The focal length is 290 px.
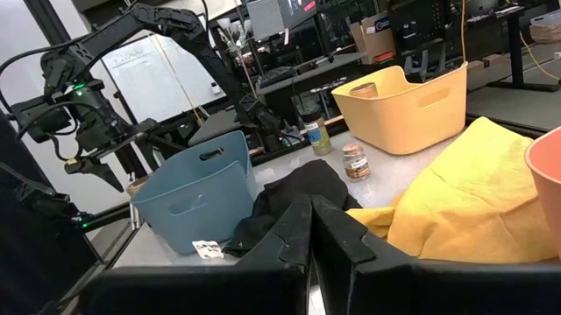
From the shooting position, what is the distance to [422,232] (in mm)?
279

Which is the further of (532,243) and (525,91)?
(525,91)

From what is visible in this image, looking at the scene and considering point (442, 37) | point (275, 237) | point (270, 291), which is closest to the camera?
point (270, 291)

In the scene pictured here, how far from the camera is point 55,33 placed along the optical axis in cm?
62.6

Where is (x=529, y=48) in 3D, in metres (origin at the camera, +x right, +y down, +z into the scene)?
(2.832, -1.280, 3.291)

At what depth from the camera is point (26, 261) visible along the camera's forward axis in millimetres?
1928

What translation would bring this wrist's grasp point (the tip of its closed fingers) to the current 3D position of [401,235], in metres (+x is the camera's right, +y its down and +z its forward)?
(0.107, 0.062, 0.182)

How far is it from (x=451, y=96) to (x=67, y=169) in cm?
71.2

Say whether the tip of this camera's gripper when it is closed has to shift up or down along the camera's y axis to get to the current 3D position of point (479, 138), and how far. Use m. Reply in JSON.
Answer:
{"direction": "up", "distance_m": 0.047}

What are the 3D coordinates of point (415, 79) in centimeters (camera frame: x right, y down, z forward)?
(139.7, -85.7, 307.4)

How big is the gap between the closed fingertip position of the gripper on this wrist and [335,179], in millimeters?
340

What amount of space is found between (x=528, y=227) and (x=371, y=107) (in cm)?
29.6

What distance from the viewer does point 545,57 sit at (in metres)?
3.145

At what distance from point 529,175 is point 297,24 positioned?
3.849 feet

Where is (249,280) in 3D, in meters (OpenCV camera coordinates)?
(-0.005, 0.015, 0.035)

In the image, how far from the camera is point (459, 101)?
516 millimetres

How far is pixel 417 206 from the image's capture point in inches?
11.55

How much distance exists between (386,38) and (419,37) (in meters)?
0.249

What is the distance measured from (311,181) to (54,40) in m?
0.657

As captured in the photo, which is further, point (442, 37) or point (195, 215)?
point (442, 37)

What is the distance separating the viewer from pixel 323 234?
0.081m

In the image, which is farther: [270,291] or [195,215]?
[195,215]

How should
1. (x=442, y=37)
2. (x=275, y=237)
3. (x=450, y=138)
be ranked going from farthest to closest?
(x=442, y=37) > (x=450, y=138) > (x=275, y=237)

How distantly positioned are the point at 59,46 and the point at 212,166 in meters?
0.369

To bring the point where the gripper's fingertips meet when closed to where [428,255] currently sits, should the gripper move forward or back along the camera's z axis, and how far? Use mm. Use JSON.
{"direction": "forward", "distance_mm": 171}

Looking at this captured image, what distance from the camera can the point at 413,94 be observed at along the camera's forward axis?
467mm

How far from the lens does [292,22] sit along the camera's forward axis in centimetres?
133.4
